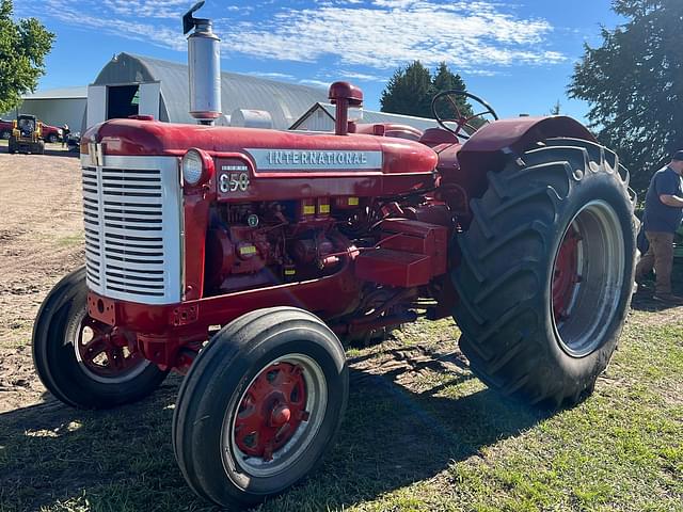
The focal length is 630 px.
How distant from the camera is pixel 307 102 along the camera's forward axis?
35594 millimetres

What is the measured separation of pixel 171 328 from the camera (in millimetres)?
3012

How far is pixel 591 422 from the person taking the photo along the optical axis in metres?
3.76

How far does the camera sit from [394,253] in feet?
12.4

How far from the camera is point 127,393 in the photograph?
3861 mm

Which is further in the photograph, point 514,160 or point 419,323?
point 419,323

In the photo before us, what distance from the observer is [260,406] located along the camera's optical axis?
288 cm

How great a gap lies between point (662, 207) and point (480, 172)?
4.37 m

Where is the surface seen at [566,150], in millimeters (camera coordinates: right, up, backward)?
(1350, 632, -3785)

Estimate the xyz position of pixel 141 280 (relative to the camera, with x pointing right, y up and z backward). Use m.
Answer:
(-0.94, -0.11, -2.96)

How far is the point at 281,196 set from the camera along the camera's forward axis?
10.9 feet

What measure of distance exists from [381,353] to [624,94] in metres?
15.3

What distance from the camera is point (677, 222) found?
7285 millimetres

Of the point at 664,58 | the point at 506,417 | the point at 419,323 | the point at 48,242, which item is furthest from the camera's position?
the point at 664,58

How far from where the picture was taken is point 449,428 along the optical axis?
12.1 feet

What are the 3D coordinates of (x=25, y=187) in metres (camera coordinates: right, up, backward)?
(-8.06, 1.75, -16.03)

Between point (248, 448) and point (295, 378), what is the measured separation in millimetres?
383

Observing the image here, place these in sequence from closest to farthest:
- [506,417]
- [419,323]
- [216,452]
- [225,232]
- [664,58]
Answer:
1. [216,452]
2. [225,232]
3. [506,417]
4. [419,323]
5. [664,58]

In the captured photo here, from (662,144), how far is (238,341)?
17.0m

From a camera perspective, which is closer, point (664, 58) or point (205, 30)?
point (205, 30)

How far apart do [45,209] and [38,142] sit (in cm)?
1968

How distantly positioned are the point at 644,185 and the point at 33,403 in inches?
640

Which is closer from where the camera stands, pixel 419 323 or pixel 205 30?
pixel 205 30
